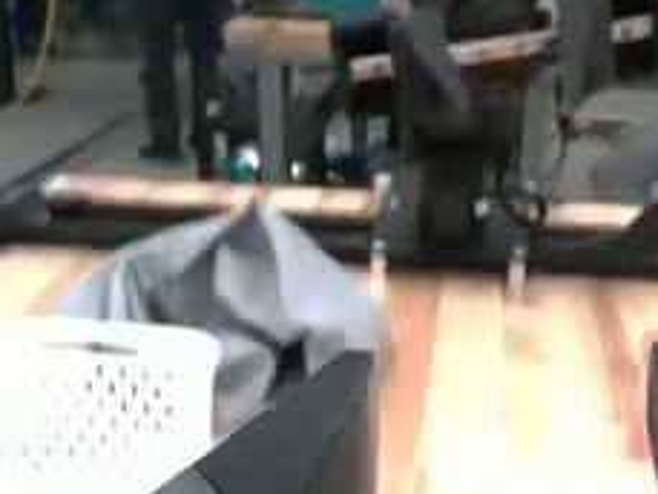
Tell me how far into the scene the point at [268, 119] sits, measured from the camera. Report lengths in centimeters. Around 210.9 cm
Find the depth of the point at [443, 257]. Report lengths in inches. Around 28.8 in
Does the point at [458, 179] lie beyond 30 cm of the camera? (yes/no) Yes
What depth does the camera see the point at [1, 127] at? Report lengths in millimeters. Around 4474 mm
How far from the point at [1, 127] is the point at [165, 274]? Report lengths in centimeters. Around 417.5 cm
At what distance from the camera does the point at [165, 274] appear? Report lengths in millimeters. Around 585 mm
